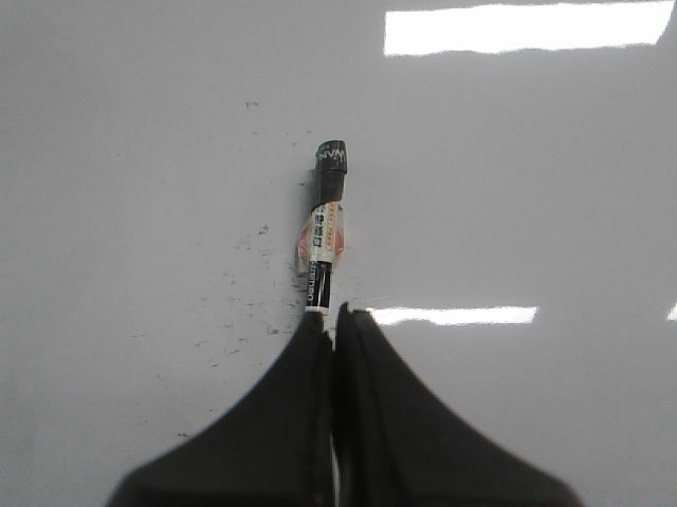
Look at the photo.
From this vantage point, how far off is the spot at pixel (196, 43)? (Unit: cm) 37.5 centimeters
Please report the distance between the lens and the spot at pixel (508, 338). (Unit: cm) 33.4 centimeters
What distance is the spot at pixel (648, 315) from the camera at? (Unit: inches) 13.3 inches
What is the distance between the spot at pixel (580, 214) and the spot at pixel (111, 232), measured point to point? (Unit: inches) 12.3 inches
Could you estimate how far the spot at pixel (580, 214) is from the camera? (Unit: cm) 35.2 centimeters
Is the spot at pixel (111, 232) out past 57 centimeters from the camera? no
